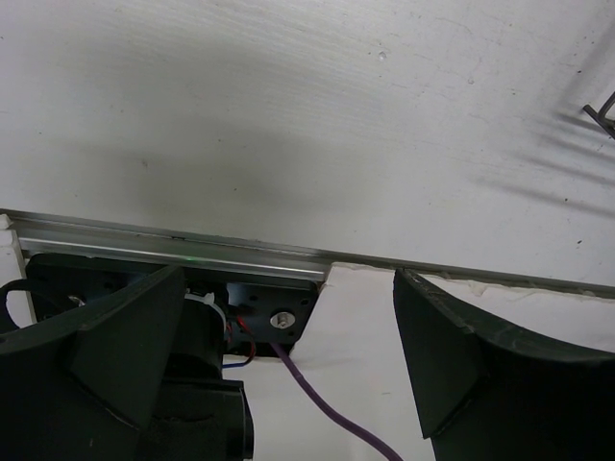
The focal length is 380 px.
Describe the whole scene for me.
The view looks onto a mostly bare, pale surface with a few small marks, and dark gripper fingers reach in from the bottom corners. Below its edge there is black hardware with some wiring. A bit of dark, thin wire-like material shows at the right edge.
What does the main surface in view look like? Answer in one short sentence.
It is a plain, pale surface with small scuffs and specks.
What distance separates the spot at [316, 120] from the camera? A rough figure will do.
Roughly 0.21 meters from the viewpoint.
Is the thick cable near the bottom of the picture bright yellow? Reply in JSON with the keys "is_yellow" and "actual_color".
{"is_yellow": false, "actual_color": "purple"}
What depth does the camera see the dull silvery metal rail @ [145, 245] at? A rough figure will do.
Looks like 0.25 meters.
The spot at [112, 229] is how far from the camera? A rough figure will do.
Depth: 0.24 meters.
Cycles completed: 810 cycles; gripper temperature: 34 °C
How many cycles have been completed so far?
810 cycles
